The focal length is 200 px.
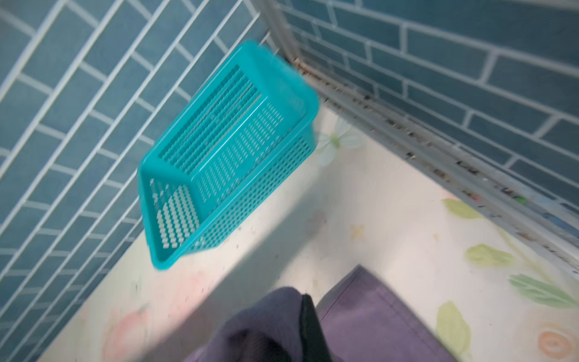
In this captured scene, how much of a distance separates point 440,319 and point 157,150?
0.550 metres

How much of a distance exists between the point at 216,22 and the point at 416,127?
409 mm

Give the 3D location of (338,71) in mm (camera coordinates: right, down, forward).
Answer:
(93, -223, 416)

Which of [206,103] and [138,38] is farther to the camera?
[206,103]

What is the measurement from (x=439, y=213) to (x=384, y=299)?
0.416 ft

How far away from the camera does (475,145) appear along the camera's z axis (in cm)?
28.2

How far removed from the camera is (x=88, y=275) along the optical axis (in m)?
0.567

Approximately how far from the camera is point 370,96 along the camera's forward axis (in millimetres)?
402

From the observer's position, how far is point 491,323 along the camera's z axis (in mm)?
214

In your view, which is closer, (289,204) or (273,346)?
(273,346)

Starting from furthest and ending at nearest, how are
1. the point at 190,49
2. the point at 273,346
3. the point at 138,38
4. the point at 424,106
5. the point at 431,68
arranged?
the point at 190,49, the point at 138,38, the point at 424,106, the point at 431,68, the point at 273,346

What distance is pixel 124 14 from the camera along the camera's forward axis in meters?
0.311

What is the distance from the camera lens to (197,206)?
47.3 centimetres

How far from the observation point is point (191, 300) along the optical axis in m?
0.405

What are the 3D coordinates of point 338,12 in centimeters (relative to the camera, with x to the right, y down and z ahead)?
(6.3, -22.9, 28.4)

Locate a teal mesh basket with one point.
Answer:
(232, 150)

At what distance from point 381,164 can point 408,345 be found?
0.723 ft

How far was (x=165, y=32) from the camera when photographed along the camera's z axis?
349mm
